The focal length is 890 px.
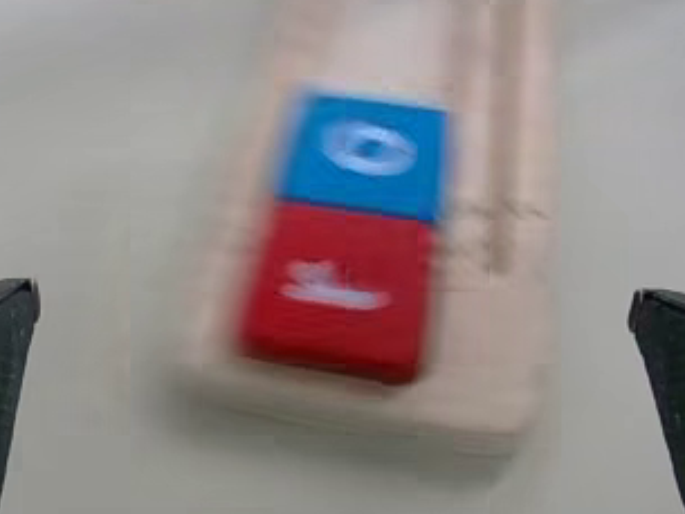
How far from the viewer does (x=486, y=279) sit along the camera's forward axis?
5.63 inches

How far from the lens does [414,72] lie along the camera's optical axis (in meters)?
0.18

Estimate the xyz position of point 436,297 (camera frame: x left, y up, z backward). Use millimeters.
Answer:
(-15, -6, -140)

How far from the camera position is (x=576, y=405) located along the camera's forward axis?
13.3 centimetres

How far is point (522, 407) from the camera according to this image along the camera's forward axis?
12.6 centimetres

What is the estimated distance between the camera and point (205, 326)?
135 millimetres

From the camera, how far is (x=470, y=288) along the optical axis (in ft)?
0.46

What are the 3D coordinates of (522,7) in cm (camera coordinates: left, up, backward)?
(-3.9, 5.5, -19.7)

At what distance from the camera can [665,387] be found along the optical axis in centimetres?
9.4

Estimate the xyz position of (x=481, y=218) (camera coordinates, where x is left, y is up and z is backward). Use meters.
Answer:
(-0.023, 0.006, -0.152)

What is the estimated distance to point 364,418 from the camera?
127 millimetres

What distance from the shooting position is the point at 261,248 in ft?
0.45
